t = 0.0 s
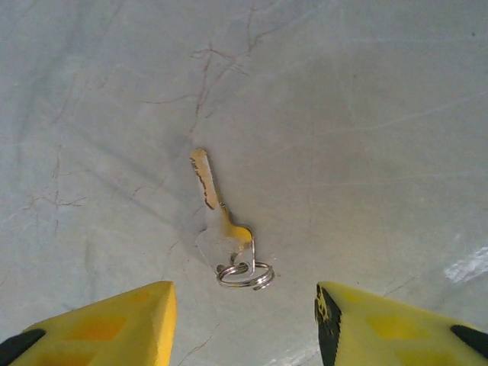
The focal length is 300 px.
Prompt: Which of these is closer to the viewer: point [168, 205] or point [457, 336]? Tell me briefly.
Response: For point [168, 205] versus point [457, 336], closer to the camera is point [457, 336].

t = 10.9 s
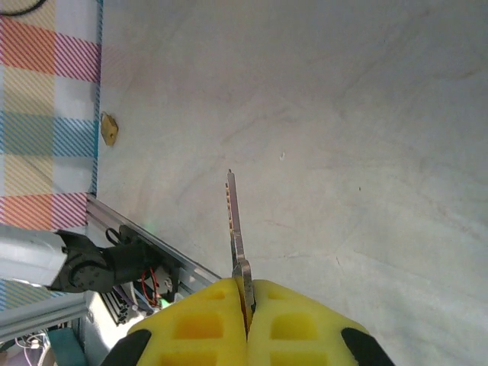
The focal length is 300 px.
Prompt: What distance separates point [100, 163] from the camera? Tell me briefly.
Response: In this image, the depth of point [100, 163] is roughly 66.0 cm.

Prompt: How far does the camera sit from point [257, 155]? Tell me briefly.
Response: Relative to the camera, point [257, 155] sits at a depth of 32.9 cm.

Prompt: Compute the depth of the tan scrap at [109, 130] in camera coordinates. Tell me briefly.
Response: The z-distance from the camera to the tan scrap at [109, 130] is 59.3 cm.

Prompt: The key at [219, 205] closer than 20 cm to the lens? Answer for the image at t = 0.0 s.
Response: yes

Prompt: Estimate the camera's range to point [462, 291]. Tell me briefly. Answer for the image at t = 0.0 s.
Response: The estimated depth of point [462, 291] from the camera is 10.0 cm.

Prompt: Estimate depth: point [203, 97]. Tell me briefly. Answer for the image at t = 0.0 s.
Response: Point [203, 97] is at a depth of 10.5 cm.

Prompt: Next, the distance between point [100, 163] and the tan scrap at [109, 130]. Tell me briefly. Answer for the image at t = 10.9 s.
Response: Measured in 3D, the distance from point [100, 163] to the tan scrap at [109, 130] is 10.3 cm.

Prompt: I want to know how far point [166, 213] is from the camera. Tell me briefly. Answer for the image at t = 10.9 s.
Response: The estimated depth of point [166, 213] from the camera is 46.7 cm.

